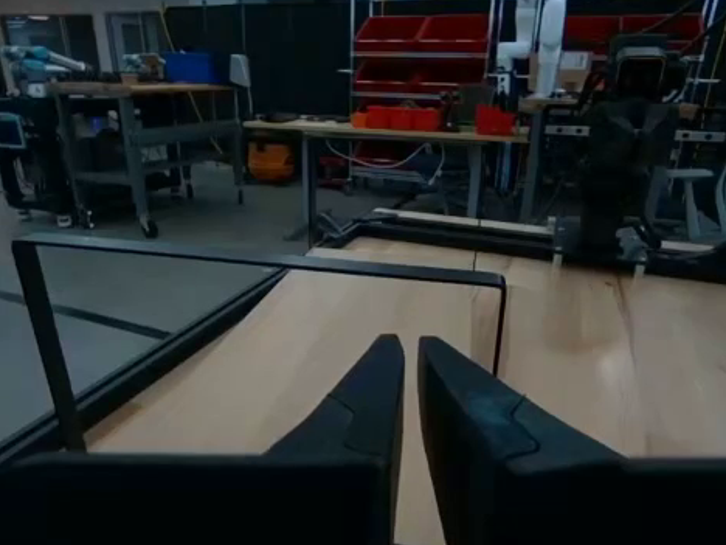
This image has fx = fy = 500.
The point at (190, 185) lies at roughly 13 feet from the camera.
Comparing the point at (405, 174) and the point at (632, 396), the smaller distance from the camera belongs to the point at (632, 396).
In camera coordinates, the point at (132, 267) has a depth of 9 feet.
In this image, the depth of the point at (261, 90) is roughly 12 feet.
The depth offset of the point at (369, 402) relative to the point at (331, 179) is -12 feet.
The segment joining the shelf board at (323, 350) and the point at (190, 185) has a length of 13 feet.
